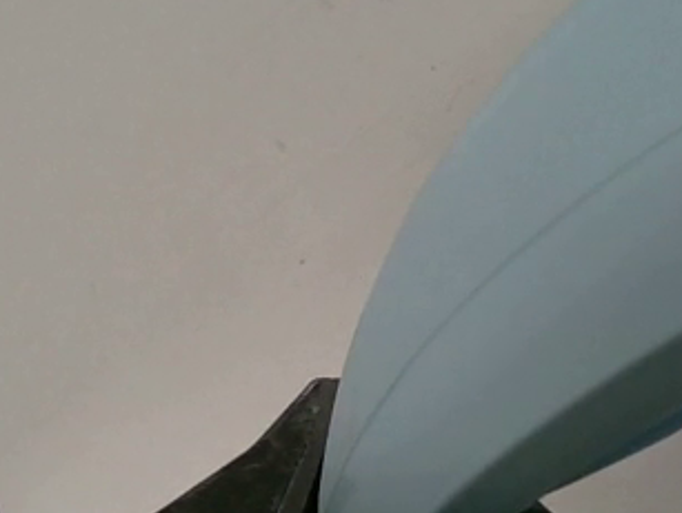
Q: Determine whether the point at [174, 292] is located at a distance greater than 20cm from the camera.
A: Yes.
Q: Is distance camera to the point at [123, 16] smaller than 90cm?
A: Yes.
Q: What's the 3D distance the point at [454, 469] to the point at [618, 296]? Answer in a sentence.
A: That's roughly 1.9cm.
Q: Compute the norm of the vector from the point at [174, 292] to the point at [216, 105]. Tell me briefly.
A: Approximately 9.6cm.
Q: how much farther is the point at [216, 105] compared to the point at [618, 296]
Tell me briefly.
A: 35.4cm, approximately.
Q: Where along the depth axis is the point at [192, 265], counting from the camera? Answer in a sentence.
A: The point at [192, 265] sits about 43.4cm away.
